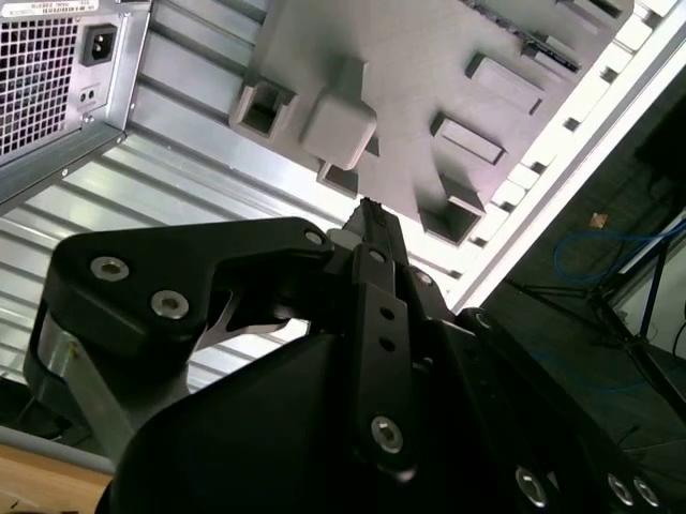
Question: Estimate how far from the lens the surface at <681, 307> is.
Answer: 1.238 m

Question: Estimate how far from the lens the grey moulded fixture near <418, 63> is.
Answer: 0.299 m

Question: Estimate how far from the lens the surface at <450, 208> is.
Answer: 0.357 m

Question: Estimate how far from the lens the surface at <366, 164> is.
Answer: 0.339 m

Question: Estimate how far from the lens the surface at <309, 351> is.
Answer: 0.085 m

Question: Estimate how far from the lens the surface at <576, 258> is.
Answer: 1.313 m

